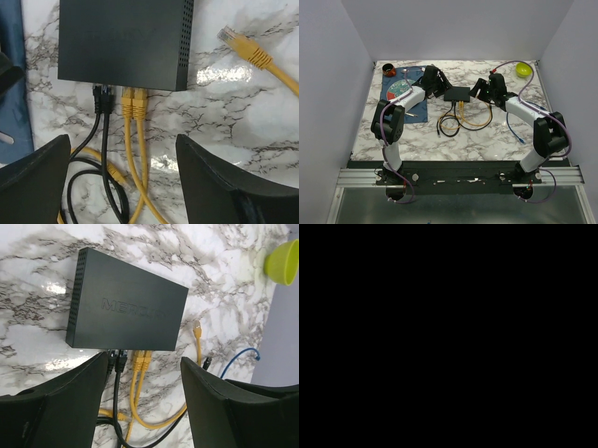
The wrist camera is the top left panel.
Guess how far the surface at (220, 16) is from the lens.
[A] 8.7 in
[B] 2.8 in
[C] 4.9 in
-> A
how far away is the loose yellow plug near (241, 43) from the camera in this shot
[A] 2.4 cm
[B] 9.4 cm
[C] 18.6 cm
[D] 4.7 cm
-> C
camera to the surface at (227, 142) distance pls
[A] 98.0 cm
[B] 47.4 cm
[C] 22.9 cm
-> C
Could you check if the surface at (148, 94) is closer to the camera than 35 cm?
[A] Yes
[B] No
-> A
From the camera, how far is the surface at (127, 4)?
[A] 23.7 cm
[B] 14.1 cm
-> A
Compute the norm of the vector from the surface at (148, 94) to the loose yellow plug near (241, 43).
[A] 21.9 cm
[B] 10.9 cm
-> B
